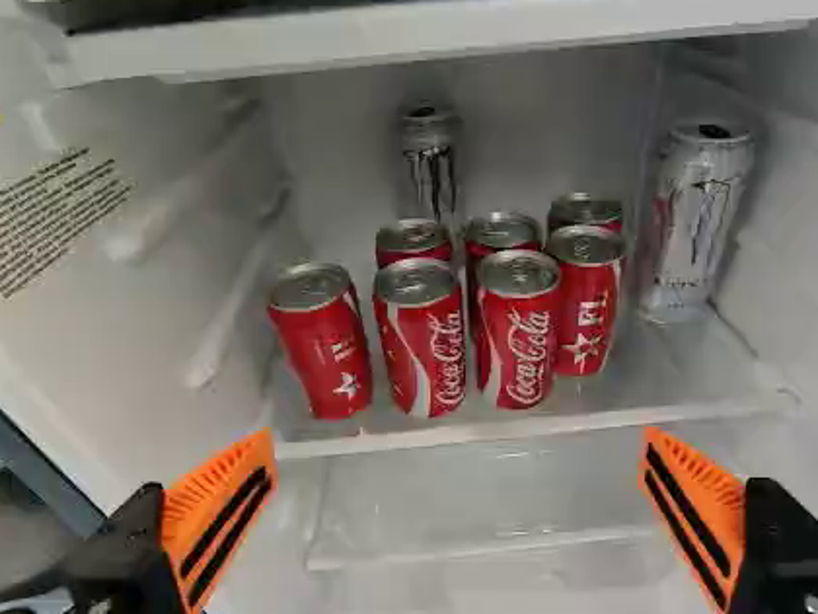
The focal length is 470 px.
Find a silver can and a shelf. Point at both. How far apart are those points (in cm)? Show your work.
Silver can: at (696, 219), depth ~ 33.6 cm
Shelf: at (483, 431), depth ~ 33.0 cm
Difference in the image plane ~ 21.7 cm
Depth difference = 33.6 - 33.0 = 0.6 cm
Total distance = sqrt(difference in the image plane**2 + depth difference**2) = sqrt(21.7**2 + 0.6**2) = 21.7 cm
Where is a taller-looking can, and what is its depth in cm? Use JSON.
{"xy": [427, 164], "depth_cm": 40.5}
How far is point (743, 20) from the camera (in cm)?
18.4
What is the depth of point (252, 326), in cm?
34.6
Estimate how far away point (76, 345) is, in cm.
18.7
